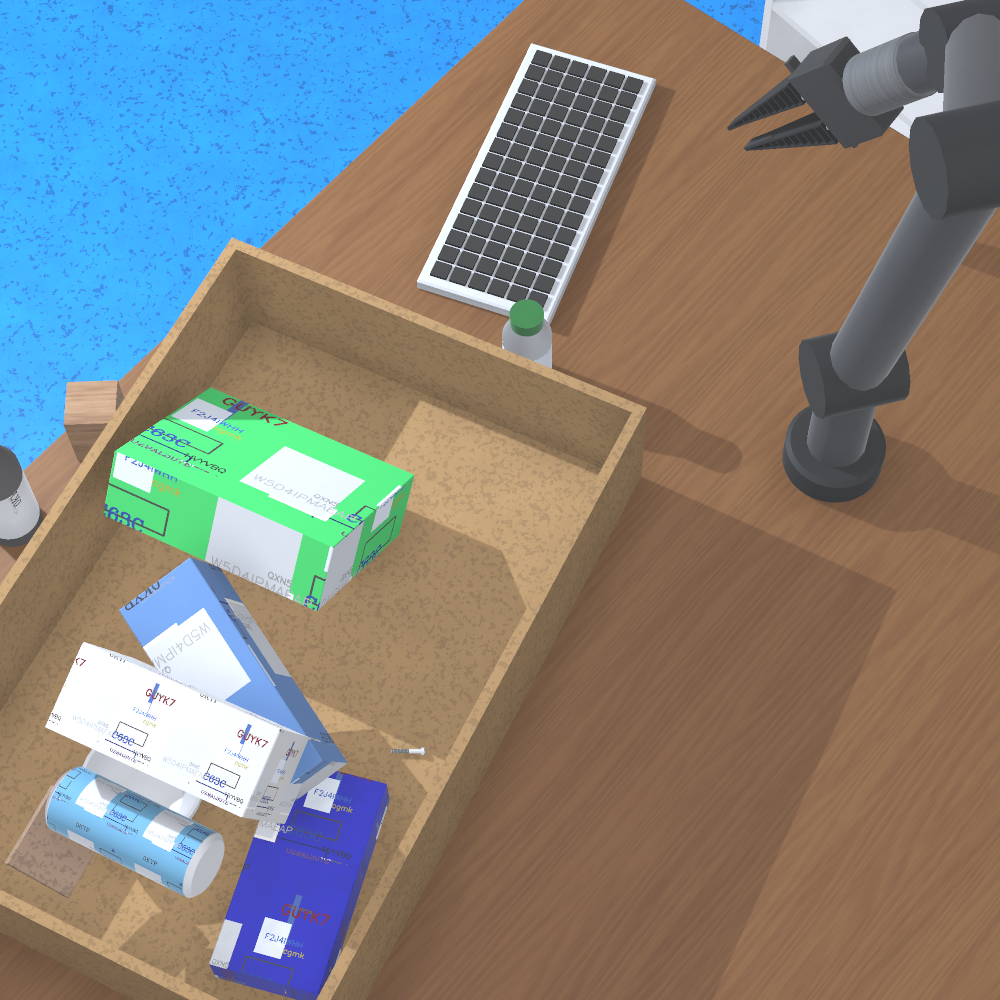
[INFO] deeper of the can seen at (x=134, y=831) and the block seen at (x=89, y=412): the block
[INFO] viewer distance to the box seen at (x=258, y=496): 1.73m
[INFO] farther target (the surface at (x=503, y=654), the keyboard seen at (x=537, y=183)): the keyboard seen at (x=537, y=183)
